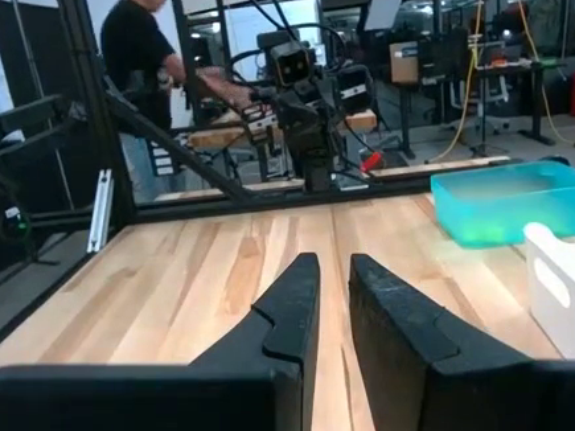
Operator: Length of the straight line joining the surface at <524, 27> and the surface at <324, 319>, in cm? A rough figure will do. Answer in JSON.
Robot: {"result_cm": 452}
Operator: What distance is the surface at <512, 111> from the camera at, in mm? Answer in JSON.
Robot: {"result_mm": 4410}
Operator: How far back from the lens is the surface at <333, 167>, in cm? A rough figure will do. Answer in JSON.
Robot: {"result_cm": 75}
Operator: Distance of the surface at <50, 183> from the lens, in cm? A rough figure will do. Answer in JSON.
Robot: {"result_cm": 316}
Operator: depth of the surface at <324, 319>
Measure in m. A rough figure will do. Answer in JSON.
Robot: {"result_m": 0.43}
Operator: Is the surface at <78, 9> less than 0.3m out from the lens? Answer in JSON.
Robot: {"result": false}
